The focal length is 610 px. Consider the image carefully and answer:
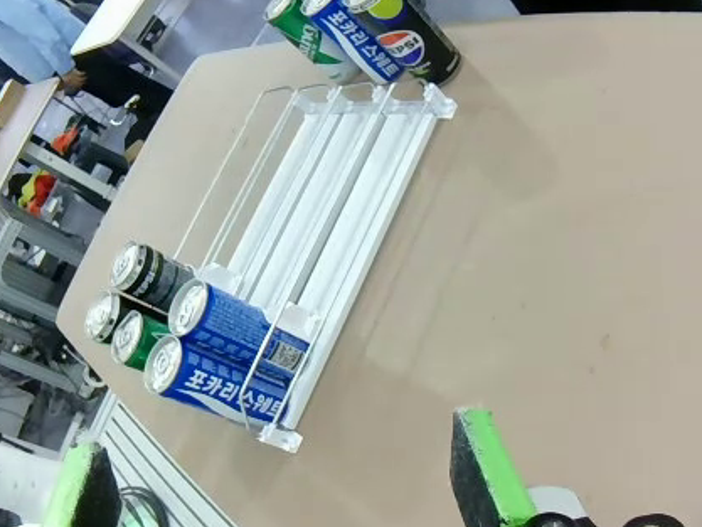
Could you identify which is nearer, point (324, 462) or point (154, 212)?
point (324, 462)

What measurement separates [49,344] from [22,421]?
780mm

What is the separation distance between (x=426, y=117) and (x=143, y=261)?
0.325m

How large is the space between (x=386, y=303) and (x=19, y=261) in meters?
2.902

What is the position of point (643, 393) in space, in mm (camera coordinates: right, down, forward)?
(197, 86, 374)

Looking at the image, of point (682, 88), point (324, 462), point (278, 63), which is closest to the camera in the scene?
point (682, 88)

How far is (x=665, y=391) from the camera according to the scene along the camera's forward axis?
36.4 cm

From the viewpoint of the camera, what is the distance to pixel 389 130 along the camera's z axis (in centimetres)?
65.0

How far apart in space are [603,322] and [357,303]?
0.791 feet

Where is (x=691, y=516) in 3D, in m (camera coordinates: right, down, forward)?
(0.213, 0.155, 0.317)

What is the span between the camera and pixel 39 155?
7.662ft

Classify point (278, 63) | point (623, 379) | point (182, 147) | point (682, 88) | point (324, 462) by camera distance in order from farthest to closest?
1. point (182, 147)
2. point (278, 63)
3. point (324, 462)
4. point (682, 88)
5. point (623, 379)

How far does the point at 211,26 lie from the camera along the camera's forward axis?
375.5 centimetres

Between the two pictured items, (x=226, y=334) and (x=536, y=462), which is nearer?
(x=536, y=462)

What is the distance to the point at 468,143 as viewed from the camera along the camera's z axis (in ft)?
1.887

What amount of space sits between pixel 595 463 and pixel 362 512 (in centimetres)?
19.6

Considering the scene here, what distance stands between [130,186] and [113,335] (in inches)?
23.04

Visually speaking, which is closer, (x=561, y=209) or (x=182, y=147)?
(x=561, y=209)

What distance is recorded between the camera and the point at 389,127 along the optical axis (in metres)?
0.654

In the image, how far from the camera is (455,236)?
53.9cm

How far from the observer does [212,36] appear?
3.633 meters

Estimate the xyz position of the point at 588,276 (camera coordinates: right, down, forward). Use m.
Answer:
(0.178, 0.009, 0.438)

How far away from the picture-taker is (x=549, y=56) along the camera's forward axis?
0.553 metres
